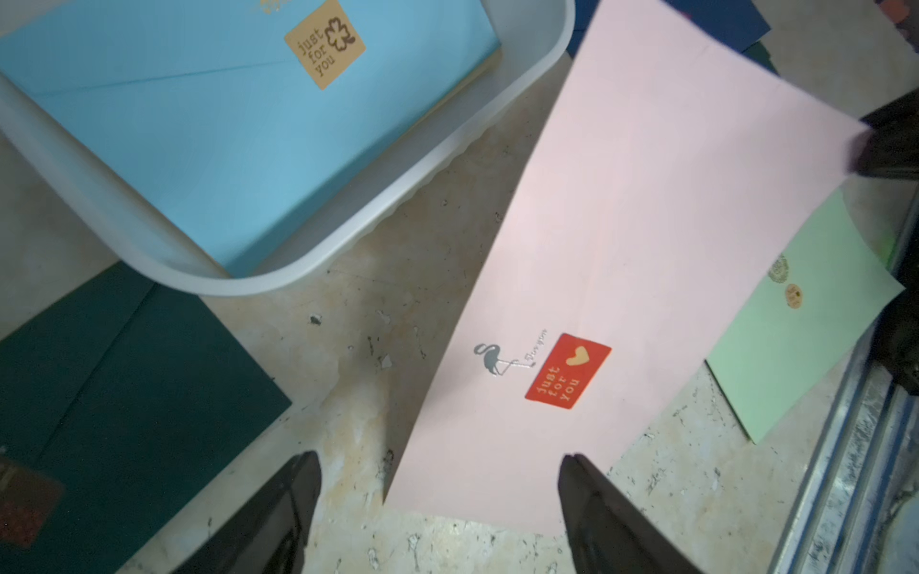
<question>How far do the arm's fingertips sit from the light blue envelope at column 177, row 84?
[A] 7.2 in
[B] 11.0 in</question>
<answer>A</answer>
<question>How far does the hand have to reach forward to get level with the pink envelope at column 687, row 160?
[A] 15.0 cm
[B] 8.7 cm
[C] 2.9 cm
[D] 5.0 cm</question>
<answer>D</answer>
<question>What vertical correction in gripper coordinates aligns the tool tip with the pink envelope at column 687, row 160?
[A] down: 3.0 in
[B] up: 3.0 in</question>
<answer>B</answer>
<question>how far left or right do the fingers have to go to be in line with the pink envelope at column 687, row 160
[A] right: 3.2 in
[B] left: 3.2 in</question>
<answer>A</answer>
